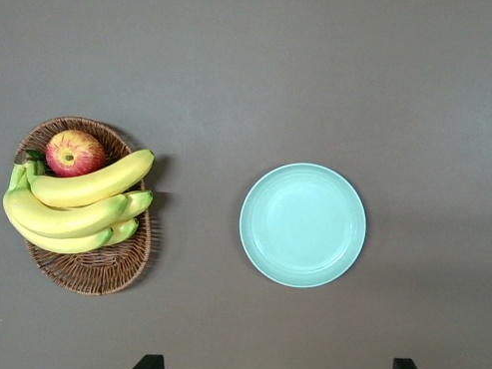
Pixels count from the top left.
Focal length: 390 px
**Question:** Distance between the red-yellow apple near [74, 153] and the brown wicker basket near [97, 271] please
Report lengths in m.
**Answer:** 0.202

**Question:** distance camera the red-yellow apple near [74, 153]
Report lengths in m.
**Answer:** 0.544

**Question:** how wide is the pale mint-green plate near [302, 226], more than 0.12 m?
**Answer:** yes

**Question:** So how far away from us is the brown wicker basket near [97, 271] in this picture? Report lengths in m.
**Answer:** 0.639

